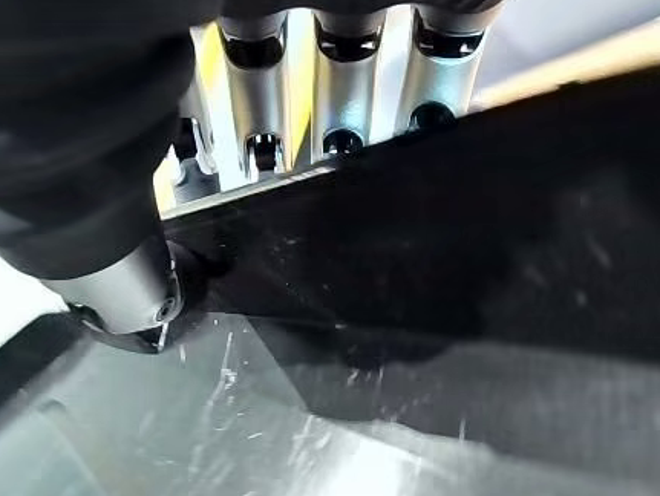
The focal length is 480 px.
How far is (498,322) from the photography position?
0.10 metres

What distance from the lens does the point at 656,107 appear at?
5.8cm

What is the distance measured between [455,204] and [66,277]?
7.1 cm

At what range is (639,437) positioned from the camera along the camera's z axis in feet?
0.27

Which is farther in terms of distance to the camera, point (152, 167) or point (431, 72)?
point (431, 72)

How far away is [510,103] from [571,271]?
0.03 m

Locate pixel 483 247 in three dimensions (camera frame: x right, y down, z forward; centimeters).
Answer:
(2.8, 0.0, 9.0)

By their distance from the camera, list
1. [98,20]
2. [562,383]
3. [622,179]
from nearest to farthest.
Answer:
[98,20], [622,179], [562,383]

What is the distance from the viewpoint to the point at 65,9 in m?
0.04

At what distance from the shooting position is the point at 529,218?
0.08 meters

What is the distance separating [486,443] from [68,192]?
0.08 metres

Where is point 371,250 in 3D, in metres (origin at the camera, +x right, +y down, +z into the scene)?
(0.009, 0.000, 0.104)

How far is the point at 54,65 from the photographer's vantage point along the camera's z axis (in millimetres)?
46

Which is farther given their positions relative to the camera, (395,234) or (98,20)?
(395,234)

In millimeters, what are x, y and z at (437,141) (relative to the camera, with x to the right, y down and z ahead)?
(17, -17, 75)

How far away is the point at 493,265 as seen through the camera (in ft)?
0.30

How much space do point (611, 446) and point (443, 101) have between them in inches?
3.38

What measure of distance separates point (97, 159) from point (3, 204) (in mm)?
12

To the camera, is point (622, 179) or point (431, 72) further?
point (431, 72)

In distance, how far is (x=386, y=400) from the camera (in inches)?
4.37

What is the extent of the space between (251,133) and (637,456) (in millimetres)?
121

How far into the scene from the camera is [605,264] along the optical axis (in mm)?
77

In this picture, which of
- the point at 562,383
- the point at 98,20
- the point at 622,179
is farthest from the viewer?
the point at 562,383
